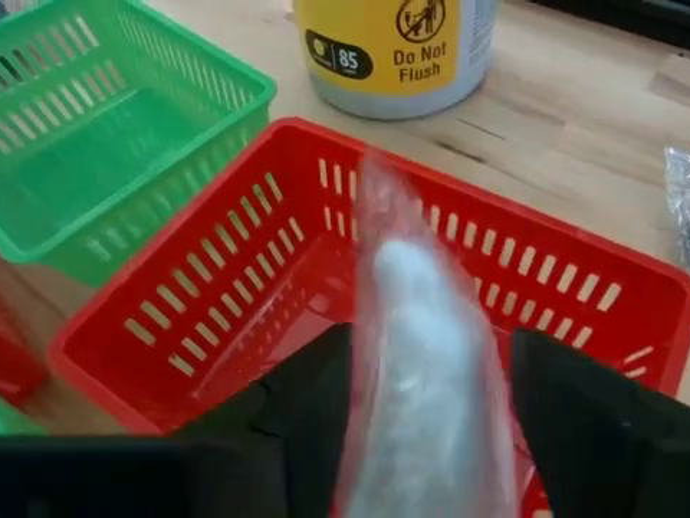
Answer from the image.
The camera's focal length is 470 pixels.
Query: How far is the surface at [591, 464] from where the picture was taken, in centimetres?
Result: 6.8 cm
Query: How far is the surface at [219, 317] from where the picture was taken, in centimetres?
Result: 19.8 cm
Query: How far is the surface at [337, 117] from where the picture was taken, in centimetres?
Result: 26.5 cm
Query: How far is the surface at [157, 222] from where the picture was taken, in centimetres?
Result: 18.5 cm
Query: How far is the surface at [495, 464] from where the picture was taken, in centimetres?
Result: 10.4 cm
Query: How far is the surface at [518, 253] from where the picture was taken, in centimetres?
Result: 15.1 cm
